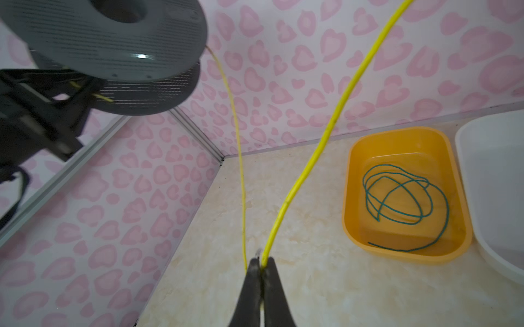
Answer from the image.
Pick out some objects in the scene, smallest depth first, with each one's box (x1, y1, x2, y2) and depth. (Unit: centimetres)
1. orange plastic bin: [342, 127, 472, 264], 37.6 cm
2. teal cord: [362, 164, 449, 252], 38.0 cm

